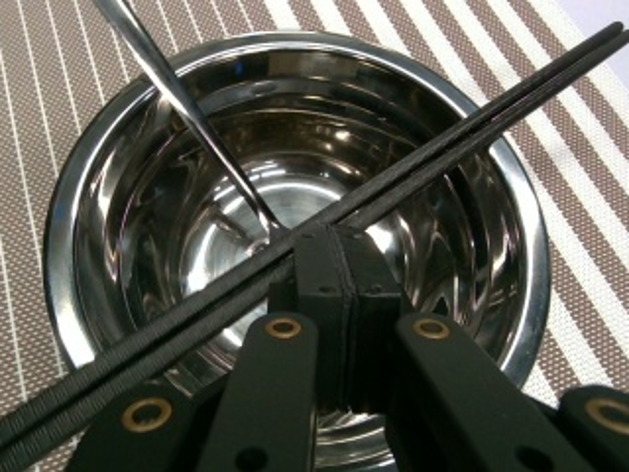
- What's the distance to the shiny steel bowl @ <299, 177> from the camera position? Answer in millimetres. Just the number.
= 171
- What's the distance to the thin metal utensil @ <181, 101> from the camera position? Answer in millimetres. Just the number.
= 131
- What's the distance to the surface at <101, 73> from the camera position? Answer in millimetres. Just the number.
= 191
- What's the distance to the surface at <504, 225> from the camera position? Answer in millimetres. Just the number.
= 129
